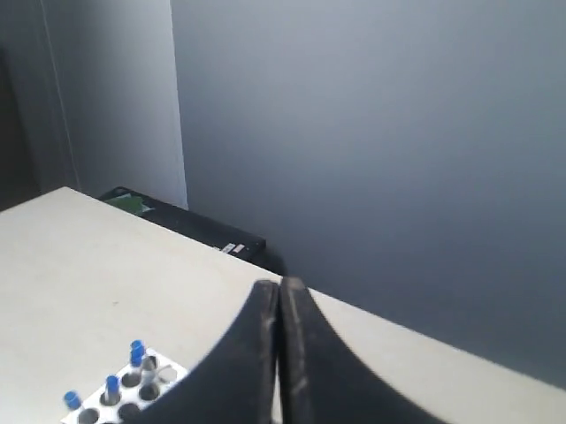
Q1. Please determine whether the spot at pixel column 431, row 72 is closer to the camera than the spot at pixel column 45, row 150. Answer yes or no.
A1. yes

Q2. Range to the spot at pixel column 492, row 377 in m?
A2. 0.58 m

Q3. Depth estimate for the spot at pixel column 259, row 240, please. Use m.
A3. 1.21 m

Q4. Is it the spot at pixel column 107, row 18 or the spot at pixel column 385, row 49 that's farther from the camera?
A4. the spot at pixel column 107, row 18

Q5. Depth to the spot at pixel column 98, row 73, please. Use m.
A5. 1.38 m

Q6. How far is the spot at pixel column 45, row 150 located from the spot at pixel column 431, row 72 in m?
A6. 1.59 m

